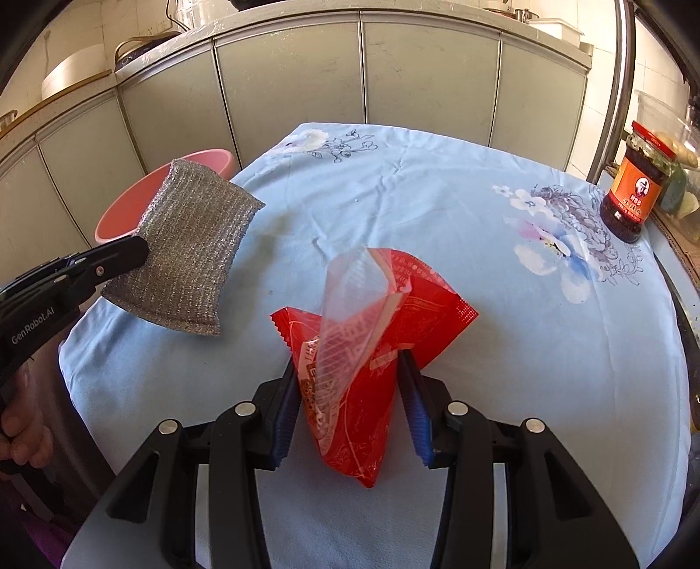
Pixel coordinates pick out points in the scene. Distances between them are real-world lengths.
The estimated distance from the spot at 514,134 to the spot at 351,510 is 38.1 inches.
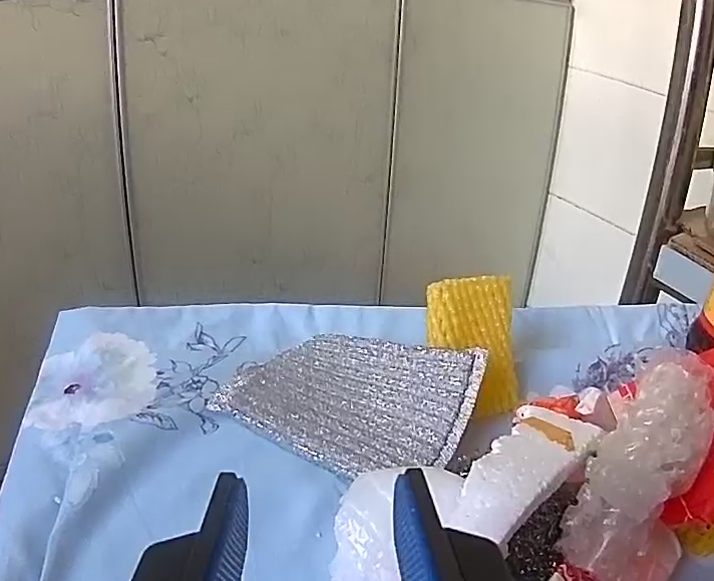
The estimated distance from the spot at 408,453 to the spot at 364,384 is 2.0 inches.
